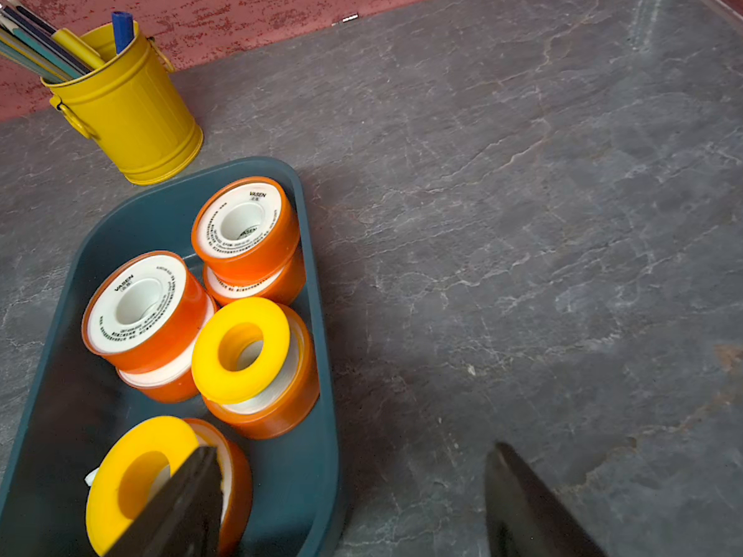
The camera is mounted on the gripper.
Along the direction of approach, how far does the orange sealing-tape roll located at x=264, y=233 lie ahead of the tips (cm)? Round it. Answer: approx. 18cm
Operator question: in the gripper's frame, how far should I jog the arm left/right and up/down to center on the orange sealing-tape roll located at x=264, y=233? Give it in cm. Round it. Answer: left: 6cm, then down: 3cm
